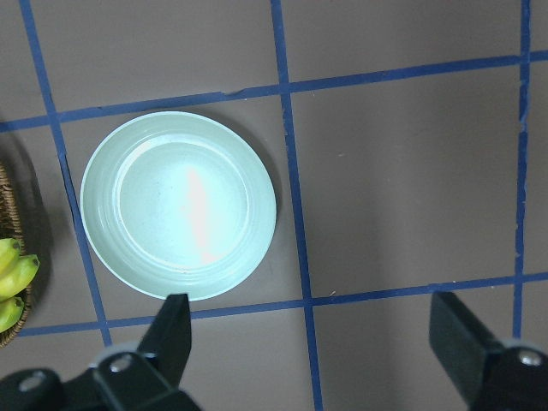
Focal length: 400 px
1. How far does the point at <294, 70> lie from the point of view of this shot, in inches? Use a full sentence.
Looking through the camera, the point at <294, 70> is about 15.7 in away.
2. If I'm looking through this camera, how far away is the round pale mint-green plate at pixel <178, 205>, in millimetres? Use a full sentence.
The range from the camera to the round pale mint-green plate at pixel <178, 205> is 423 mm.
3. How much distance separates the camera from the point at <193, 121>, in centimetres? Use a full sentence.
The z-distance from the camera to the point at <193, 121> is 39.0 cm.
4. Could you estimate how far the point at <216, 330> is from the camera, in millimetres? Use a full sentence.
The distance from the camera to the point at <216, 330> is 467 mm.
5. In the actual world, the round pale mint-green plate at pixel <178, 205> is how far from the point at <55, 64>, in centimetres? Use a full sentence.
The direct distance between the round pale mint-green plate at pixel <178, 205> and the point at <55, 64> works out to 18.5 cm.
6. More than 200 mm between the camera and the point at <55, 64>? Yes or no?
Yes
